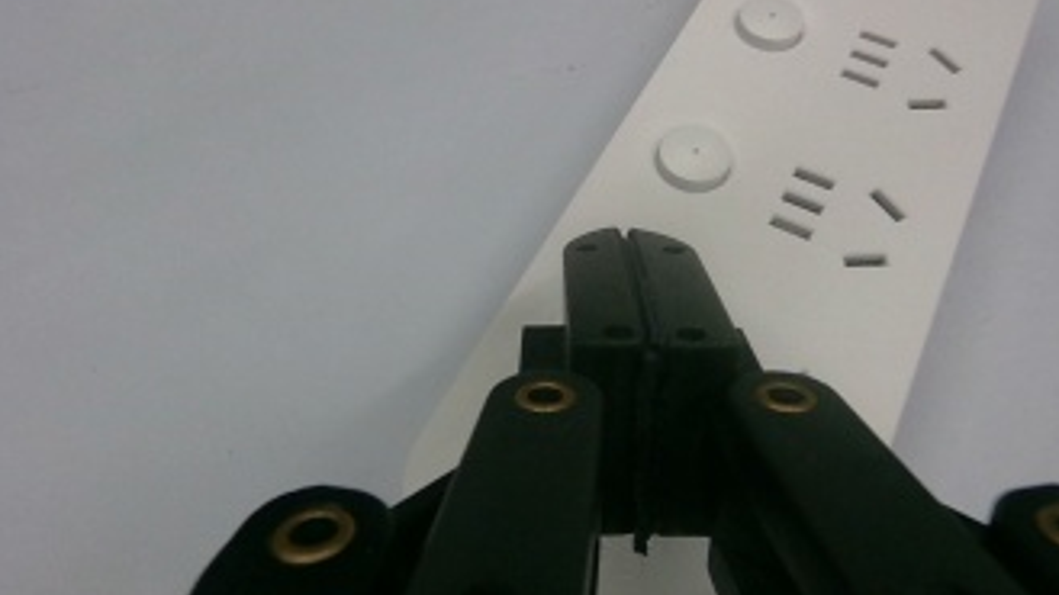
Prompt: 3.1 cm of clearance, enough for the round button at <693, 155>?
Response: Yes

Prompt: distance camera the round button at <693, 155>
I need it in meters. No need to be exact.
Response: Looking through the camera, the round button at <693, 155> is about 0.13 m away.

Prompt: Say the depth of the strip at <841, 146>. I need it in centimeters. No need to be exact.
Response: Measured from the camera, the strip at <841, 146> is 14 cm away.

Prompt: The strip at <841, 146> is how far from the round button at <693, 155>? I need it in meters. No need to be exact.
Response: The vector from the round button at <693, 155> to the strip at <841, 146> has a length of 0.03 m.

